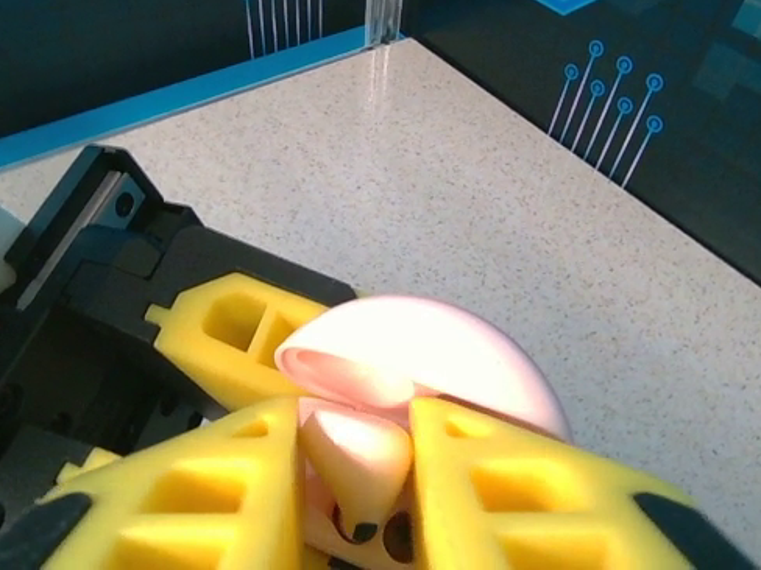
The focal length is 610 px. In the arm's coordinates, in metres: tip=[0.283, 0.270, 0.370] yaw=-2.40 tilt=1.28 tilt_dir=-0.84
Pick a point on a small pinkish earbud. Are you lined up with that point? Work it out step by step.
Small pinkish earbud: at (354, 438)
Where the gripper would land if lowered straight down: (357, 429)
Gap right in the picture: about 0.000 m
Gap up in the picture: about -0.004 m
Picture right, in the arm's axes = (cos(yaw), sin(yaw)) = (cos(-2.40), sin(-2.40)) = (-0.737, -0.675)
Picture up, in the arm's axes = (-sin(yaw), cos(yaw)) = (0.675, -0.737)
Move = gap right * picture right + gap up * picture up = 0.000 * (-0.737, -0.675) + (-0.004) * (0.675, -0.737) = (-0.003, 0.003) m
New position = tip + move = (0.283, 0.270) + (-0.003, 0.003) = (0.280, 0.273) m
Length of the move = sqrt((-0.003)^2 + 0.003^2) = 0.004 m
Lined up (within 0.02 m)? 0.004 < 0.02, so yes
